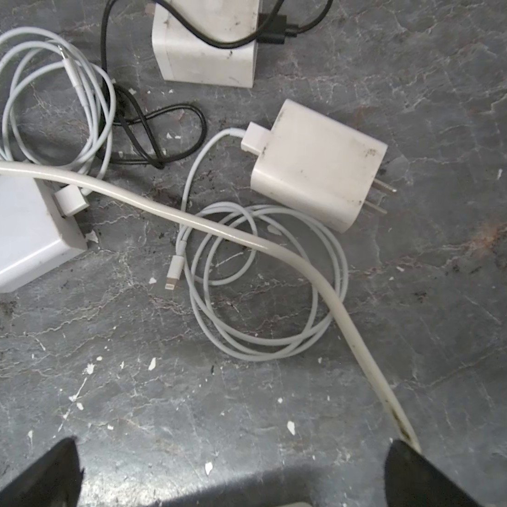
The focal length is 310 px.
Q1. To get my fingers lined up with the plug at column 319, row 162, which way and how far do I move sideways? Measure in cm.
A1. Roughly 4.6 centimetres right for the plug at column 319, row 162.

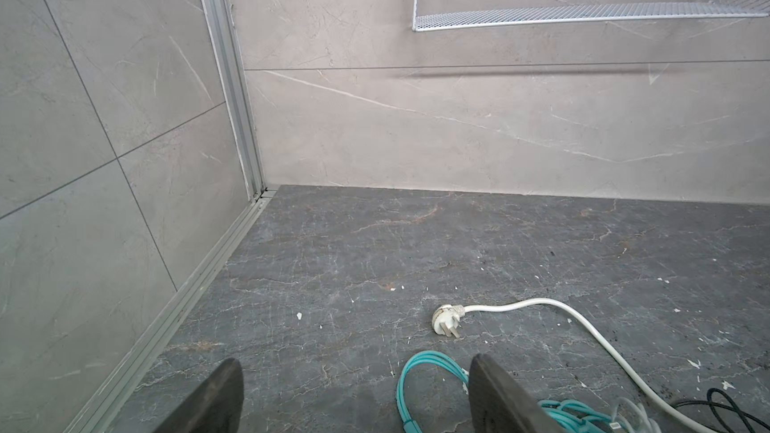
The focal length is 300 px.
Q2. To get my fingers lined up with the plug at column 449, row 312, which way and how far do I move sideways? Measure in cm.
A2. Roughly 11.1 centimetres right for the plug at column 449, row 312.

